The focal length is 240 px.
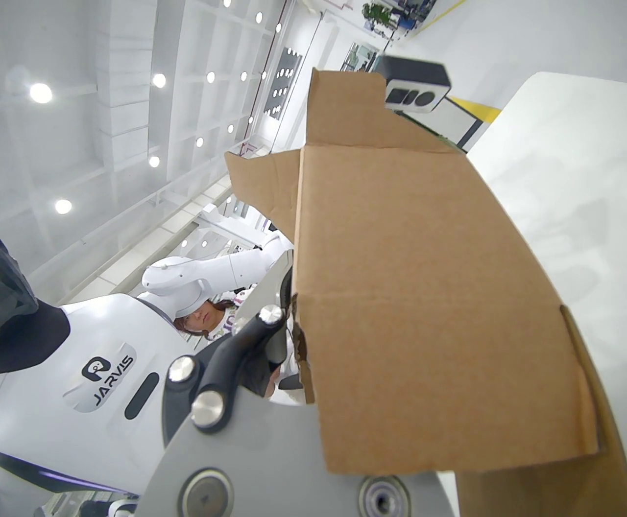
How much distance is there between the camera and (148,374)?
350 millimetres

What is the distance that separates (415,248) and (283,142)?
24.238 feet

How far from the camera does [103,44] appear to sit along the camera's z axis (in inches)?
124.10

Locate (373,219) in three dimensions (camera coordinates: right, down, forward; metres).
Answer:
(0.023, -0.009, 0.081)

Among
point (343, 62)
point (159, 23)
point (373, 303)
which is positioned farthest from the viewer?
point (343, 62)

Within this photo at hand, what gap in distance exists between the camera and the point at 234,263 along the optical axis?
21.82 inches

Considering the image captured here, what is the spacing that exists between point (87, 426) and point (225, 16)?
675.5cm

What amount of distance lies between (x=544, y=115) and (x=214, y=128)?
6.959m

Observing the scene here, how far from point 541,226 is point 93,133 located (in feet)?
18.049

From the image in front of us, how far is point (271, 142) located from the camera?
6923 mm

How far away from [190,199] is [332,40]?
544.0cm

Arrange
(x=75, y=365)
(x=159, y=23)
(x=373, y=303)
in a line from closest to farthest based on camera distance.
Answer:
1. (x=373, y=303)
2. (x=75, y=365)
3. (x=159, y=23)

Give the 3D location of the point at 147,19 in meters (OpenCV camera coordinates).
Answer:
(-2.590, -3.671, 3.458)

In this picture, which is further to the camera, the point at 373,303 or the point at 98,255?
the point at 98,255

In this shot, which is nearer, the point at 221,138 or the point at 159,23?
the point at 159,23

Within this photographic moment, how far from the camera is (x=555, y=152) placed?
296mm

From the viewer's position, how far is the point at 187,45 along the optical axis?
4.228 m

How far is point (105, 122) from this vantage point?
3788 mm

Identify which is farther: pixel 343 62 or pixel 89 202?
pixel 343 62

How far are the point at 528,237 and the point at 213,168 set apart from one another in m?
7.230

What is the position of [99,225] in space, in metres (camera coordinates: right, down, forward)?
(-3.956, -0.361, 4.290)

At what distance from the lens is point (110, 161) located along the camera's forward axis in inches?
161.38

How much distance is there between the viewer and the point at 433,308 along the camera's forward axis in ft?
0.202
